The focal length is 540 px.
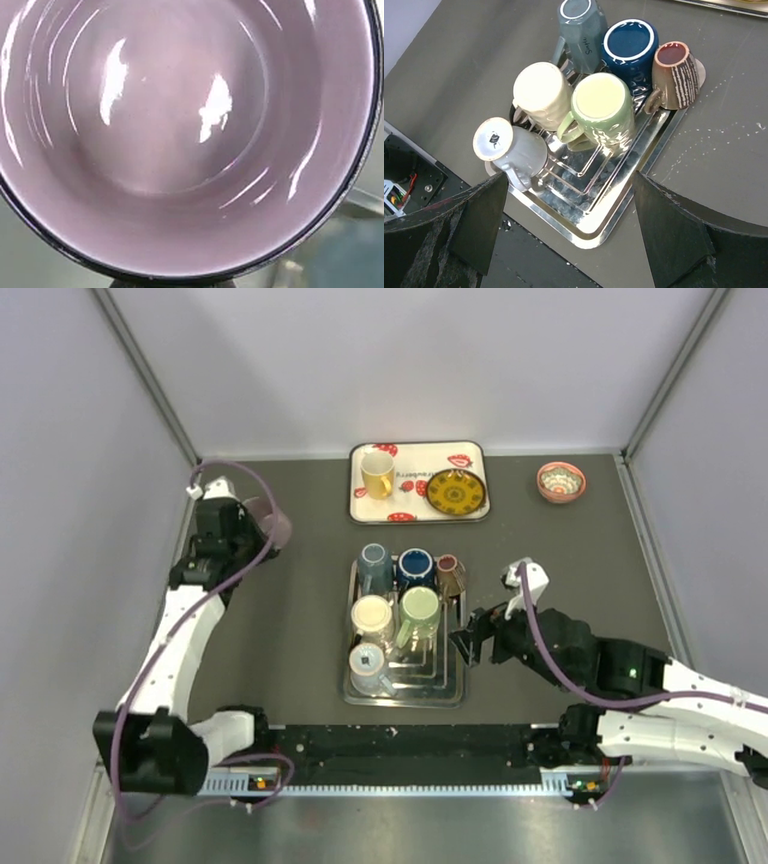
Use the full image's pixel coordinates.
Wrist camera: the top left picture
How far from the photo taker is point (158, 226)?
13.1 centimetres

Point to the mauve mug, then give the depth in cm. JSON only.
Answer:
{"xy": [174, 70], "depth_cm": 14.1}

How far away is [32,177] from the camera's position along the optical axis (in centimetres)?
11.9

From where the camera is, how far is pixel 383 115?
412mm

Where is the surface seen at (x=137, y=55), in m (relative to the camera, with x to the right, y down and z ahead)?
(-0.014, -0.022, 0.138)

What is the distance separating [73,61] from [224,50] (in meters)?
0.038

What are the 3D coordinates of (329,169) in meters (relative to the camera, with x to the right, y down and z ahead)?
(0.031, 0.006, 0.120)

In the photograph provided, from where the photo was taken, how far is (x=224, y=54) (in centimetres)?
14.2

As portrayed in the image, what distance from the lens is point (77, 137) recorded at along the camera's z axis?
0.441ft

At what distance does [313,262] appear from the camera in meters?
0.370

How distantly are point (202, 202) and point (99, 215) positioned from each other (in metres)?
0.027

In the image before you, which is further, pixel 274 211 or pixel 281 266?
pixel 281 266

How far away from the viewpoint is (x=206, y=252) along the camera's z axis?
4.74 inches

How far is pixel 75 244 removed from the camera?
0.376ft

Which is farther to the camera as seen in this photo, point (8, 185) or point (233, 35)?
point (233, 35)

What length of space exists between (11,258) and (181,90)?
0.693 ft

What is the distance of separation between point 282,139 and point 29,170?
62 millimetres
